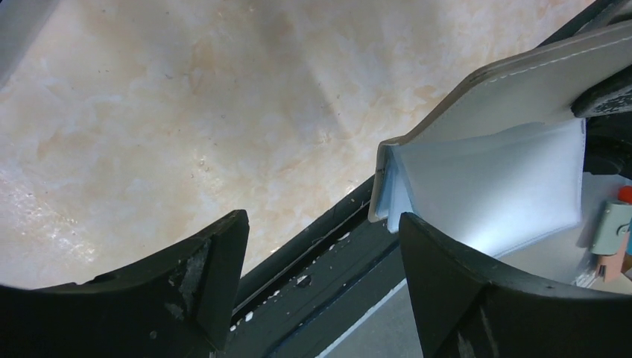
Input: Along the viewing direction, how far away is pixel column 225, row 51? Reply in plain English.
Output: Its depth is about 23.5 centimetres.
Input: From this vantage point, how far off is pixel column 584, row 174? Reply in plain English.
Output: 55.3 centimetres.
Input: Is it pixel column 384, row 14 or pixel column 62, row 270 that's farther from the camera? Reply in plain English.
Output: I think pixel column 384, row 14.
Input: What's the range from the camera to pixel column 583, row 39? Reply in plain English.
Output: 7.6 centimetres or so.
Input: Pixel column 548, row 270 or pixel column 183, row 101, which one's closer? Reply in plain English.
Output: It looks like pixel column 183, row 101 is nearer.
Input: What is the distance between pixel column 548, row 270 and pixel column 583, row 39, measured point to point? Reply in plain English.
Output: 67.1 centimetres
